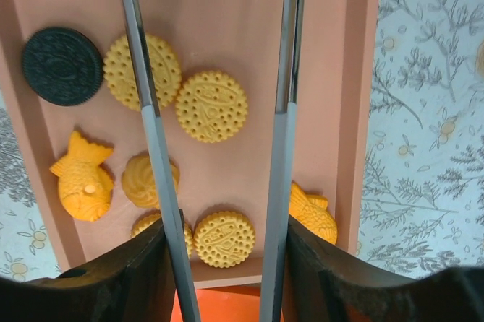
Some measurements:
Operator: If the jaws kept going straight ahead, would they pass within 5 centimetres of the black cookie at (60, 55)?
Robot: no
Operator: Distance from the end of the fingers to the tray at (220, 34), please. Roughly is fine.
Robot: ~12 centimetres
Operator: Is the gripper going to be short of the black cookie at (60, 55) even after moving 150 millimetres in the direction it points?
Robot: no
